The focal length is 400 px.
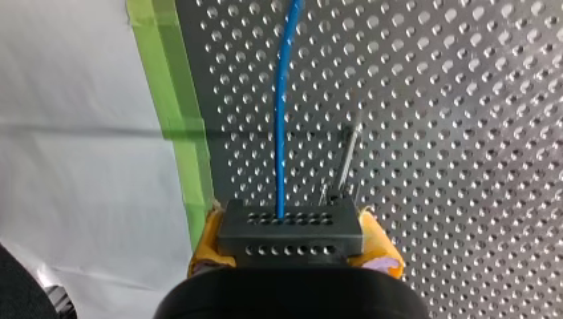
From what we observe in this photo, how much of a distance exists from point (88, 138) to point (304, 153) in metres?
0.259

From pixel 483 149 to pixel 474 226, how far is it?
0.082m

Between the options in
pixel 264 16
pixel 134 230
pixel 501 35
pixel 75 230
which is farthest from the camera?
pixel 75 230

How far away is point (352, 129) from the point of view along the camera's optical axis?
1.235ft

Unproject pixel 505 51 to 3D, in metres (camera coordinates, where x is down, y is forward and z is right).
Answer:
(-0.094, 0.315, 0.174)

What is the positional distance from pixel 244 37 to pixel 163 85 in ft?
0.337

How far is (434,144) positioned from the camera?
0.366m

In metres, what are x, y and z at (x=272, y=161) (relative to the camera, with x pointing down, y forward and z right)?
(-0.010, 0.414, -0.011)

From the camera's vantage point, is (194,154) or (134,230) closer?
(194,154)

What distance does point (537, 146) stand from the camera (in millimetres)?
342

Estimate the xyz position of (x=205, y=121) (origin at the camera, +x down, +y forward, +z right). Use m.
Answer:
(-0.051, 0.413, -0.081)

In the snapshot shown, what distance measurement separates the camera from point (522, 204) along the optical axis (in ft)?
1.215

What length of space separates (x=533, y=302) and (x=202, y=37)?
424mm

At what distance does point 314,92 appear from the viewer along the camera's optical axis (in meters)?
0.369

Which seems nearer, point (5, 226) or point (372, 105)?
point (372, 105)

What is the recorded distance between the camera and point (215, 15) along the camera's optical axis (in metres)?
0.360

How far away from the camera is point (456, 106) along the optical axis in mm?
344

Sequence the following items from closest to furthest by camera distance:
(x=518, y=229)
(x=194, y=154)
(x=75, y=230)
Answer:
1. (x=518, y=229)
2. (x=194, y=154)
3. (x=75, y=230)

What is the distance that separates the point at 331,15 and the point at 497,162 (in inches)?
7.68

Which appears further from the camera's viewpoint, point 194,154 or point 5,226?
point 5,226

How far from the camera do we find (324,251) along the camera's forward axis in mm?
114

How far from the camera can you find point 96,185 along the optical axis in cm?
50.3

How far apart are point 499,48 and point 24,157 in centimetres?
54.2
